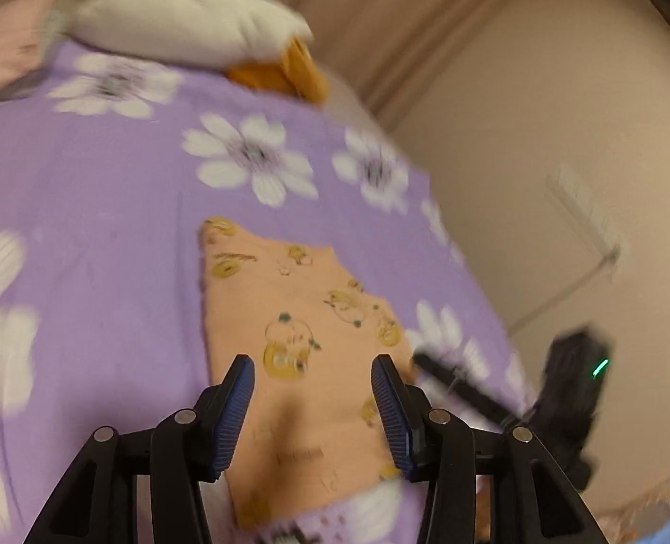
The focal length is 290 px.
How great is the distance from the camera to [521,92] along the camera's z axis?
0.937m

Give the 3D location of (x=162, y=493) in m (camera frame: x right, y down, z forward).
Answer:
(-0.035, 0.045, 0.039)

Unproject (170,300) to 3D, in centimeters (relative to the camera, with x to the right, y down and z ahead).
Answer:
(-12.8, 2.1, 20.3)

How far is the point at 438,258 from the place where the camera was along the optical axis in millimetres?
619

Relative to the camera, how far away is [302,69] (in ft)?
1.635

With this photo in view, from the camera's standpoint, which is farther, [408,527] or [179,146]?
[179,146]

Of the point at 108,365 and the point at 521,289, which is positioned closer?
the point at 108,365

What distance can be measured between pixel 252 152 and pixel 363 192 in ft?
0.848

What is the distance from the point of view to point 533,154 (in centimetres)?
91.9

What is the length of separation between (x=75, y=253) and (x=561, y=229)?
4.075 ft

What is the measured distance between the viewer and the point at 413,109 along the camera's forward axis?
4.690 feet

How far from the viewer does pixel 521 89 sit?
93.5cm

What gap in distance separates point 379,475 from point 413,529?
0.076 m

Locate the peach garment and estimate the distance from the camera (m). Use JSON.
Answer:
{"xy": [299, 340], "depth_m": 0.216}

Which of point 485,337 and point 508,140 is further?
point 508,140

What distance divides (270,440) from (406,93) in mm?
1694

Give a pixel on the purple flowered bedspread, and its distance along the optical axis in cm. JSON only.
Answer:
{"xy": [96, 246], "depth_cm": 18.4}

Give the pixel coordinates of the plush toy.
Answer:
(187, 15)

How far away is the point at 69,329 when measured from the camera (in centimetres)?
13.4

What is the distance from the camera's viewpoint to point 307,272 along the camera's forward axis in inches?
12.27
